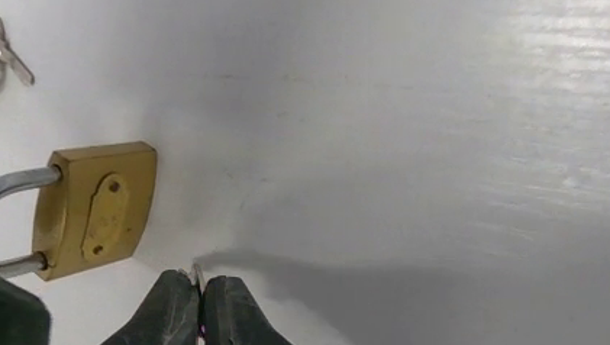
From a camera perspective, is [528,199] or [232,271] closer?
[528,199]

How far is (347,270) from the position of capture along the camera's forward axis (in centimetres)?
14.6

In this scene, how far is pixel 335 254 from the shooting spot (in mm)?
147

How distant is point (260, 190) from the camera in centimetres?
15.6

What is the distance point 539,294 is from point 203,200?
0.084 m

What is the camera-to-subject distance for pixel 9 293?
115mm

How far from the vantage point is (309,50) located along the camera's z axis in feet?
0.475

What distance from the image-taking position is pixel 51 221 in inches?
6.10

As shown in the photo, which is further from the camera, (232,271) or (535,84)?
(232,271)

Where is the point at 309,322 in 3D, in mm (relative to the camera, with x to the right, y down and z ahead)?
(1, 37, 153)

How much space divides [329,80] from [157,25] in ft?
0.180

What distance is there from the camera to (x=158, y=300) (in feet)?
0.386

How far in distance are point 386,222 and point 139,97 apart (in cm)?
8.0

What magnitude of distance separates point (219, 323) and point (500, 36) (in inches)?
2.92

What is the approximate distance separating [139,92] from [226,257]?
53 mm

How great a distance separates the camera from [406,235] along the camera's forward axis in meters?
0.138

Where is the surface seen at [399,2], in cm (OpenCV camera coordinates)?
(1.8, -3.4, 13.3)

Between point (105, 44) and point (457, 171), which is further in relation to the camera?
point (105, 44)

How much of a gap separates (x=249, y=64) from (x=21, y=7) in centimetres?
9.6

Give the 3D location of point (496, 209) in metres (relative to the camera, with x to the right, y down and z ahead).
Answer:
(0.036, 0.007, 0.127)

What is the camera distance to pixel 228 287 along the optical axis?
5.14 inches
